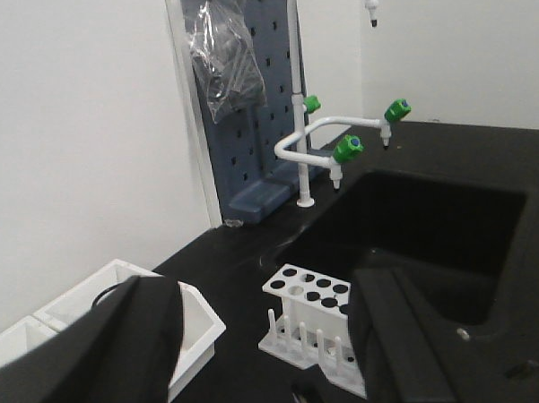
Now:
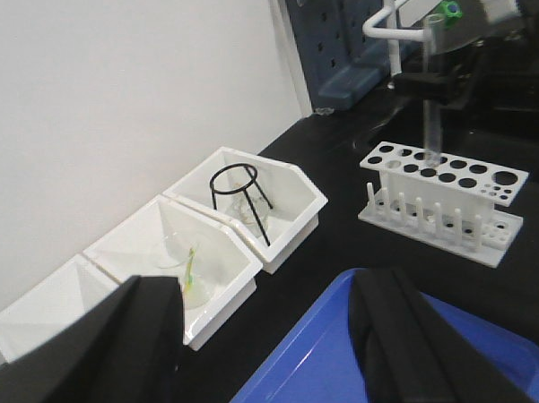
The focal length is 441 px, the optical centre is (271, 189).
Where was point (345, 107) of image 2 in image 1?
[255, 221]
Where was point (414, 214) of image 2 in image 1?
[315, 345]
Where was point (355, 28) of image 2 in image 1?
[268, 146]
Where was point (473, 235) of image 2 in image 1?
hidden
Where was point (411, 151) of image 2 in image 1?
[314, 277]
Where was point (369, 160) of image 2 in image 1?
[271, 284]
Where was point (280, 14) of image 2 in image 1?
[195, 127]
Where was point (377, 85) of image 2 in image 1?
[286, 201]
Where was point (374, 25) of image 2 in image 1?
[285, 147]
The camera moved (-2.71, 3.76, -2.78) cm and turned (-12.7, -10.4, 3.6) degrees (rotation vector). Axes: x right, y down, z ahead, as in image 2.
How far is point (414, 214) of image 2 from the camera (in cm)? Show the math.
Match in image 1: (315, 345)
Lens distortion: small
With the camera's turn undone = (315, 345) rotated by (12.7, 10.4, -3.6) degrees = (401, 239)
Disparity in y = 239 − 214 = 25 px
Pixels from centre = 239 − 189 = 50 px
Depth = (focal length × move down − pixels from centre × move ahead) / disparity = (441 × 3.76 − 50 × (-2.78)) / 25 = (1658.16 − (-139)) / 25 = 1797.16 / 25 = 71.9 cm
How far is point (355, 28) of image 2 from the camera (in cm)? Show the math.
Match in image 1: (268, 146)
Lens distortion: small
With the camera's turn undone = (268, 146) rotated by (12.7, 10.4, -3.6) degrees = (345, 39)
Disparity in y = 39 − 28 = 11 px
Pixels from centre = 39 − 189 = -150 px
Depth = (focal length × move down − pixels from centre × move ahead) / disparity = (441 × 3.76 − (-150) × (-2.78)) / 11 = (1658.16 − 417) / 11 = 1241.16 / 11 = 112.8 cm
